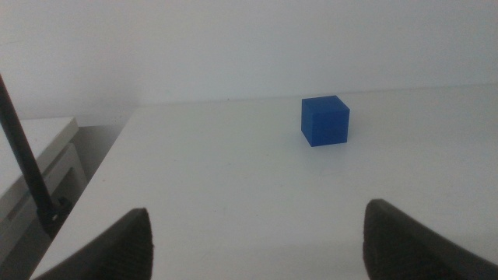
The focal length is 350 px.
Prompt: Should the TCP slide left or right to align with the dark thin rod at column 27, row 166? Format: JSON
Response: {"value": "left"}

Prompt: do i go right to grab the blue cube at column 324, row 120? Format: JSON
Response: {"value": true}

